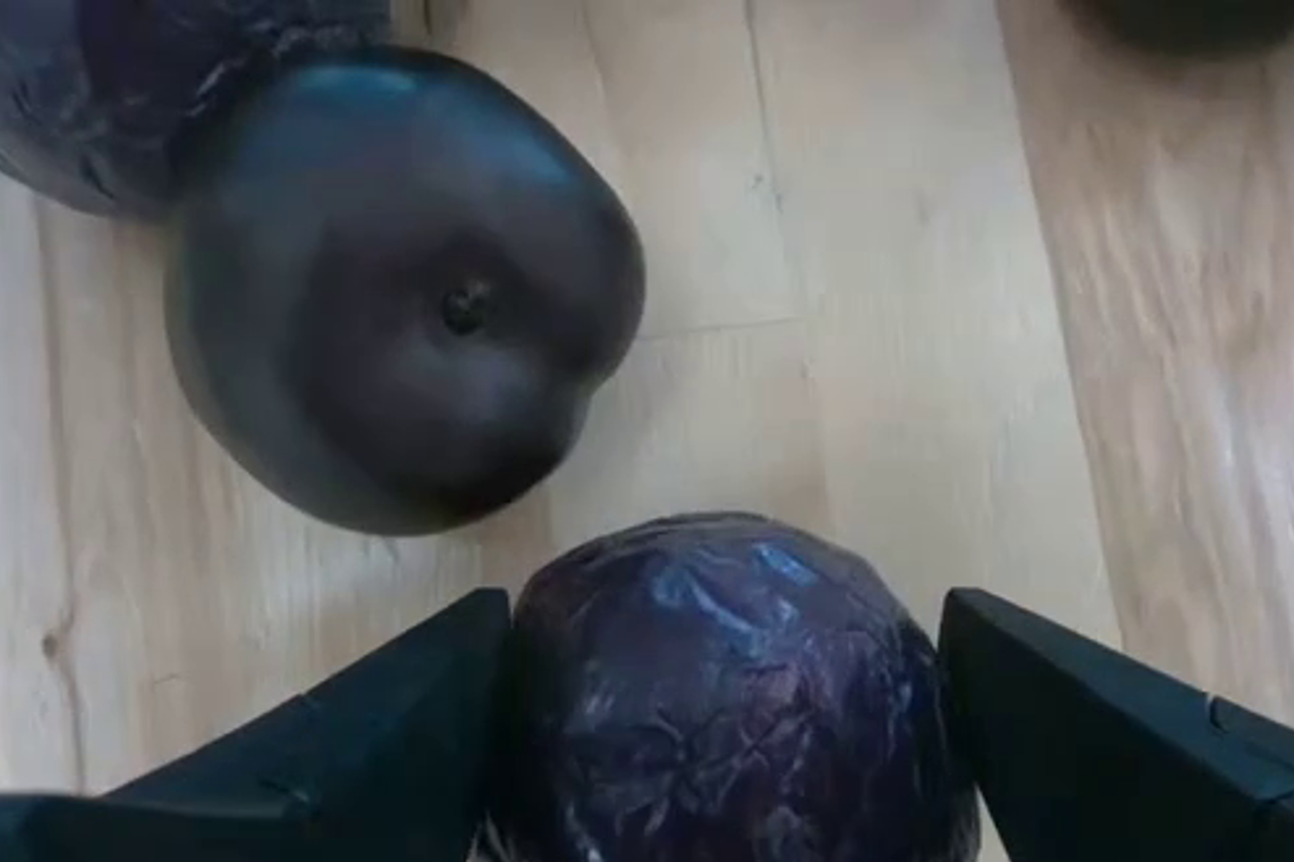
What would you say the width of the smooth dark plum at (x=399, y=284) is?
5.0cm.
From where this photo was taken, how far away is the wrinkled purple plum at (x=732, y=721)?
8.2cm.
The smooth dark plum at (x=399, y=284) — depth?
8.7cm.
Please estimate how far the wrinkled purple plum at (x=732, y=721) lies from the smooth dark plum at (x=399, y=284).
5.5cm.
